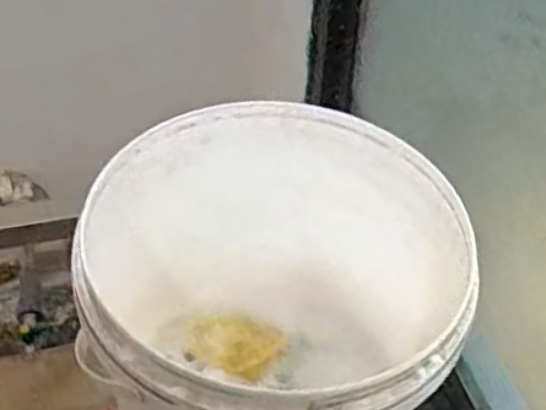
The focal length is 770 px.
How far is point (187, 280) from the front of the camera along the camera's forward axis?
0.790m

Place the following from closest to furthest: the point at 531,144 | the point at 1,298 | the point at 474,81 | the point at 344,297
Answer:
the point at 531,144 → the point at 474,81 → the point at 344,297 → the point at 1,298

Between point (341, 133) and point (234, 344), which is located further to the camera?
point (234, 344)

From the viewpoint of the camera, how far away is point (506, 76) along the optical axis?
599mm

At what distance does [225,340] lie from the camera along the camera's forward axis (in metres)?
0.802

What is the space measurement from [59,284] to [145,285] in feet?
1.715

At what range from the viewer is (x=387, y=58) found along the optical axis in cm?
88.0

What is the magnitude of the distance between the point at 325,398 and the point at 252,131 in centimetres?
27.6

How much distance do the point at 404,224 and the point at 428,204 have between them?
0.033 meters

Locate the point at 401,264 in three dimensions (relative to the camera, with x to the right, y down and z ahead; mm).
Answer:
(122, 56, 730)

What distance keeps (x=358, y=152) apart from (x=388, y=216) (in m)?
0.072

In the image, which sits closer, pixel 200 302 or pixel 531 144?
pixel 531 144

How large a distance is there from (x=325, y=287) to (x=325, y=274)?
1.6 cm

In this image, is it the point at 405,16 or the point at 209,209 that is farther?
the point at 405,16

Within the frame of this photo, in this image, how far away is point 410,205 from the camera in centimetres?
71.0

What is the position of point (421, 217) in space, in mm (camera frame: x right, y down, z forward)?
(137, 12, 708)

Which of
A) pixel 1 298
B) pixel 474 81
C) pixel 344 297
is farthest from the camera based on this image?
pixel 1 298

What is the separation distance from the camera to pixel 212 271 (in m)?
0.789

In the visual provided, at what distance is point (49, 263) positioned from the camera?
121.6cm

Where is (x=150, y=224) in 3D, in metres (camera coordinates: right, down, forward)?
(-0.117, 0.018, 0.739)

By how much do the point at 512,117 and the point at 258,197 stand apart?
25.0 cm

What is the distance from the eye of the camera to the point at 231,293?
0.803m

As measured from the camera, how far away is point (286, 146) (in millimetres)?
705
